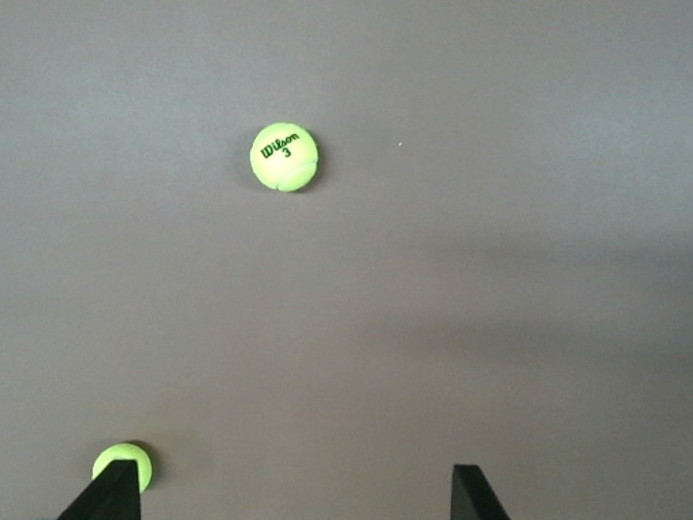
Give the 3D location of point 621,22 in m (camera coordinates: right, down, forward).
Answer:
(0.280, -0.241, 0.561)

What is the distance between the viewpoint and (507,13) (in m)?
0.560

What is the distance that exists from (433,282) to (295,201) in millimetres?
180

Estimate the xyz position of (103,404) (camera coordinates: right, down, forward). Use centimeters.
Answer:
(-30.0, 17.8, 63.1)

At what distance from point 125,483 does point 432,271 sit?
19.47 inches

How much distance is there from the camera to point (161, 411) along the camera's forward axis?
0.632 m

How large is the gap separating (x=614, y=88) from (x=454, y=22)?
0.181 meters

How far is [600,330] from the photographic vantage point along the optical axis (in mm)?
611

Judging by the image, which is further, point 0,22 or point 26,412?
point 26,412

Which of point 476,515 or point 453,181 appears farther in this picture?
point 453,181

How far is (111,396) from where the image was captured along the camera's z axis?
62.9 centimetres

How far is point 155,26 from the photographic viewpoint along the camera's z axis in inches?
22.22

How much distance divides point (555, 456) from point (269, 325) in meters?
0.381

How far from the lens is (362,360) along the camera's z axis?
2.032 feet

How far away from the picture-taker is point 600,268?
23.64 inches

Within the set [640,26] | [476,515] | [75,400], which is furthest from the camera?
[75,400]

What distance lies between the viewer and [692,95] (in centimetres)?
57.2

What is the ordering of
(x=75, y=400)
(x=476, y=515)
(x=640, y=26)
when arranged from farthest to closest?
(x=75, y=400)
(x=640, y=26)
(x=476, y=515)

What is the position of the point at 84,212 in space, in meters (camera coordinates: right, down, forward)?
(-0.299, -0.053, 0.595)

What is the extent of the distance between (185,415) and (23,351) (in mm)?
210

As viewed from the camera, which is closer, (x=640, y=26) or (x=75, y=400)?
(x=640, y=26)

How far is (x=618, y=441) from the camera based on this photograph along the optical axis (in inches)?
24.85

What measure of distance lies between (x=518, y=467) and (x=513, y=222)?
0.299 metres
